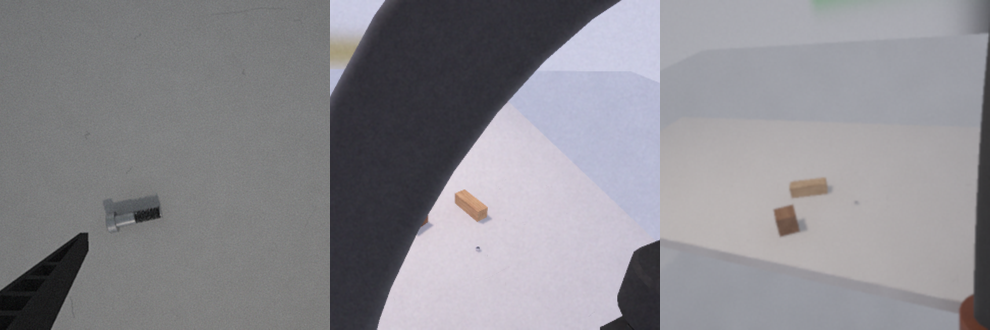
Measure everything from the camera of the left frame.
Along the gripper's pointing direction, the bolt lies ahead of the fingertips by 5.4 inches.
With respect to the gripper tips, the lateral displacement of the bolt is 2.3 inches left.
